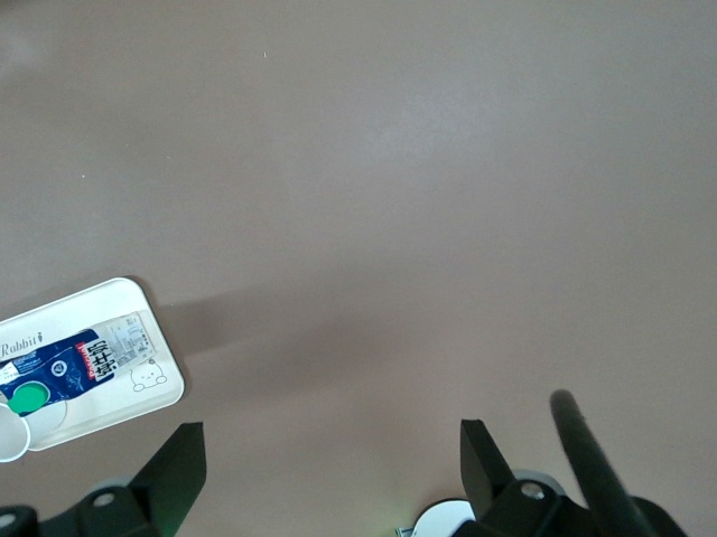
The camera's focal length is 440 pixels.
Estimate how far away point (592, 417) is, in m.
0.692
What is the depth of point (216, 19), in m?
0.603
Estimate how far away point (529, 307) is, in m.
0.663
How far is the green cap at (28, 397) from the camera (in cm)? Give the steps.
True span ≈ 3.3 cm
Edge pixels: (22, 385), (35, 411)
Span in pixels = √((35 − 22)² + (411 − 385)²) = 29 px
Depth = focal length × true span ÷ span in pixels = 440 × 3.3 ÷ 29 = 50.1 cm
